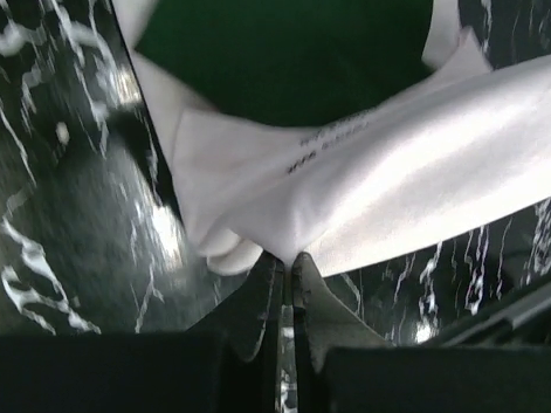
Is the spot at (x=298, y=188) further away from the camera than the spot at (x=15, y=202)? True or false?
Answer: false
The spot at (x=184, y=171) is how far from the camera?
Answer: roughly 262 millimetres
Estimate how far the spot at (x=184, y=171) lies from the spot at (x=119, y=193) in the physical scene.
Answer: roughly 37 millimetres
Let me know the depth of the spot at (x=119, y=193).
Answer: roughly 258 millimetres
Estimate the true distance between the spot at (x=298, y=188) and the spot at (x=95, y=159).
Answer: roughly 148 millimetres
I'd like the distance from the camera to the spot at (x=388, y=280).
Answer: roughly 380 millimetres
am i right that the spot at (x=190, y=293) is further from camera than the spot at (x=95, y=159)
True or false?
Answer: true
